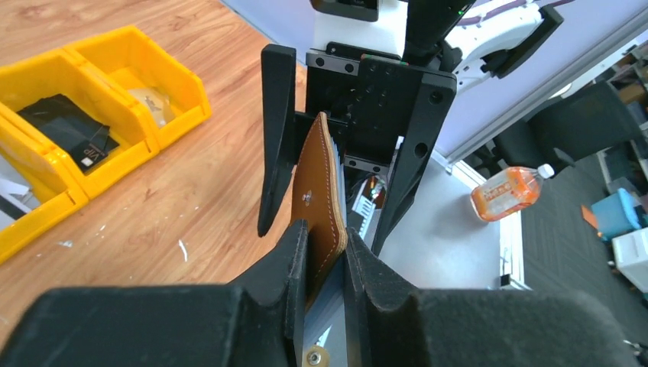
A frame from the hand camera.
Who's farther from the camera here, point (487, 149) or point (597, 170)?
point (597, 170)
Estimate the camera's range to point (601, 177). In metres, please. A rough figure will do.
4.3 m
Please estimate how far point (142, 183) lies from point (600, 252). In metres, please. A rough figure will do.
4.1 m
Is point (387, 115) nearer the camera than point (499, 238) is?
yes
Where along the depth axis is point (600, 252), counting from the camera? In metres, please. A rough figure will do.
3.2 m
